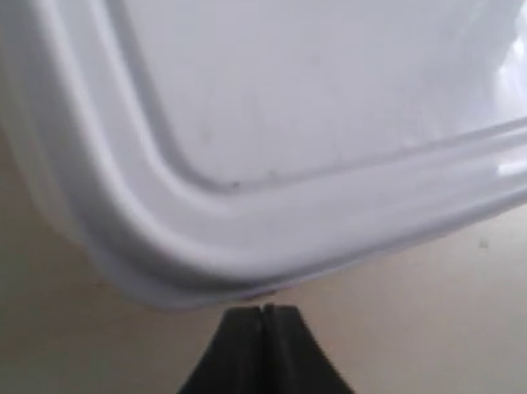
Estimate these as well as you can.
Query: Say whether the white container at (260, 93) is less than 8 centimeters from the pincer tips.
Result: yes
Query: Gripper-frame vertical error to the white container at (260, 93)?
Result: up by 4.8 centimeters
